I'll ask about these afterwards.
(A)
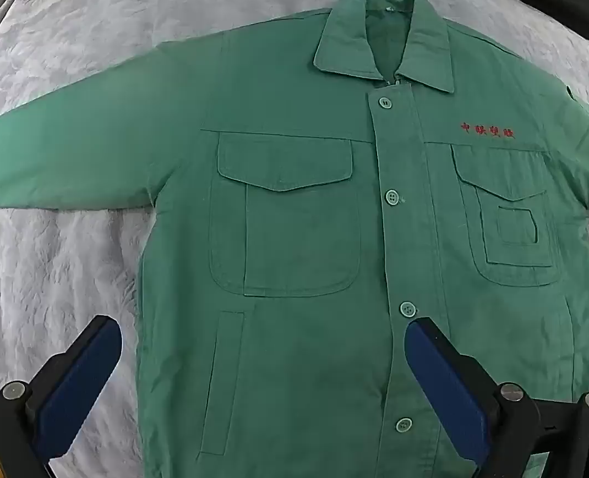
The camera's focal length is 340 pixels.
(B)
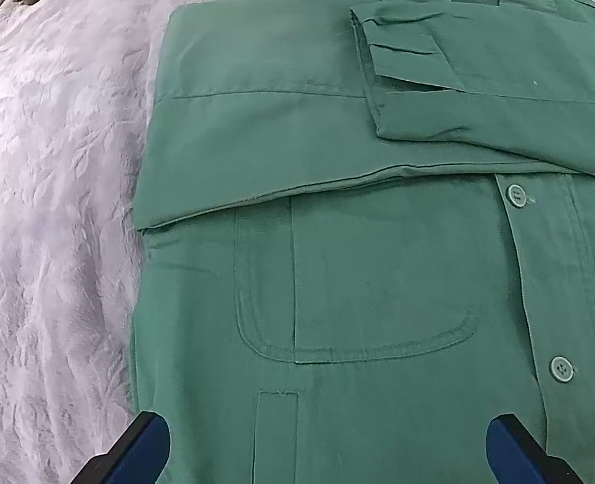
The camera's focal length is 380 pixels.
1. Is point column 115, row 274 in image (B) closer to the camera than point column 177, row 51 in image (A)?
yes
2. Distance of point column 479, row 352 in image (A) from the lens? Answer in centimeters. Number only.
29.1
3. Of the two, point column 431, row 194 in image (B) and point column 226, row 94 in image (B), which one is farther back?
point column 226, row 94 in image (B)
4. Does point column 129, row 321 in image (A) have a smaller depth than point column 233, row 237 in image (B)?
no
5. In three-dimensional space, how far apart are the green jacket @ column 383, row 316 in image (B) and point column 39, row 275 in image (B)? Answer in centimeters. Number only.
26.6
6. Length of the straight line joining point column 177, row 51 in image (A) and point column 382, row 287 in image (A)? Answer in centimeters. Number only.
37.4
